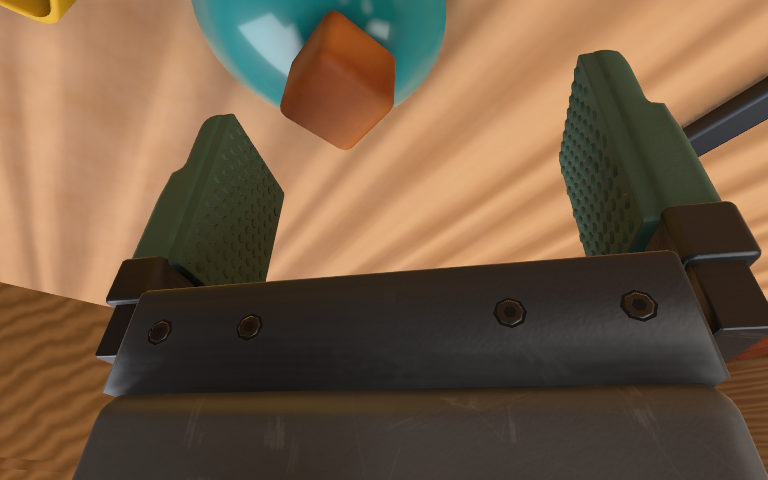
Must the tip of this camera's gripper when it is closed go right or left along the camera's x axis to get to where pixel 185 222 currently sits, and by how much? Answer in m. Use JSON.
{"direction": "left", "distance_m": 0.054}

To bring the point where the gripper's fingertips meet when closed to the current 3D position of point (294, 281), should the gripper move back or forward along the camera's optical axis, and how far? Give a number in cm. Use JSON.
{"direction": "back", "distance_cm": 5.3}

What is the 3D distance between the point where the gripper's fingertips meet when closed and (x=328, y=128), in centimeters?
3.0

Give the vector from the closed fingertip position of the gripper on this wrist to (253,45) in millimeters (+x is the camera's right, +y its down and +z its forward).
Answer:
(-54, -40, 24)

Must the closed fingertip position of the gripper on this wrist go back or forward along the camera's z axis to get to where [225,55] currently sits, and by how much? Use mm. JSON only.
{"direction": "forward", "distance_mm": 38}

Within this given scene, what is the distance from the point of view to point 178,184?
107 millimetres

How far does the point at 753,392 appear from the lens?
266.5 centimetres

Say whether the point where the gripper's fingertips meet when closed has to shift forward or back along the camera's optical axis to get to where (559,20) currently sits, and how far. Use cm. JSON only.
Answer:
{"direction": "forward", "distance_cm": 5.1}

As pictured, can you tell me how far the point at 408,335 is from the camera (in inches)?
2.50

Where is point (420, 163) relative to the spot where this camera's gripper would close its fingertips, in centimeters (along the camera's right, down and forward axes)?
(1.6, -1.5, 12.5)

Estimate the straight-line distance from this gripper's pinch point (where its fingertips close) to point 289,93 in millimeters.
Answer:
41

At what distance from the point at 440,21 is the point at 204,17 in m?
0.091

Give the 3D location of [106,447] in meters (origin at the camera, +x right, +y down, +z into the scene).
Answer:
(-0.043, 0.032, 0.063)

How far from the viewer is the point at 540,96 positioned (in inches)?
8.26

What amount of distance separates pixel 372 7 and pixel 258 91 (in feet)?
0.211

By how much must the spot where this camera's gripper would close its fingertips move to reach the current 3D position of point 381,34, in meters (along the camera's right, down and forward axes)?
(-0.007, -0.042, 0.019)

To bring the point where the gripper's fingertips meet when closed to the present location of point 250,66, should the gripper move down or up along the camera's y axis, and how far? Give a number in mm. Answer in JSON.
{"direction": "up", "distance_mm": 35}

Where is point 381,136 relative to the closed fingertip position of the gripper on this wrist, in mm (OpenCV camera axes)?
(-7, -28, 109)

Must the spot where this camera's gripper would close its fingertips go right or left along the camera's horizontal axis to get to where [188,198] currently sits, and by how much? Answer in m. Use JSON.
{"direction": "left", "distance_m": 0.055}
